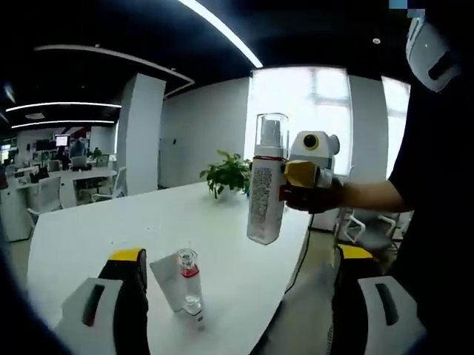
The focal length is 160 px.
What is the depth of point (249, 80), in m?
2.47
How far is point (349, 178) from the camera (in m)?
1.89
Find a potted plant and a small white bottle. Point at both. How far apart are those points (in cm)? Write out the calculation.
Potted plant: pixel (229, 175), depth ≈ 105.4 cm
Small white bottle: pixel (267, 179), depth ≈ 13.6 cm
Gap in the image plane ≈ 9.3 cm
Depth gap = 105.4 − 13.6 = 91.8 cm
Straight-line distance = √(gap in the image plane² + depth gap²) = √(9.3² + 91.8²) = 92.3 cm
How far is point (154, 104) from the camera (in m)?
2.51
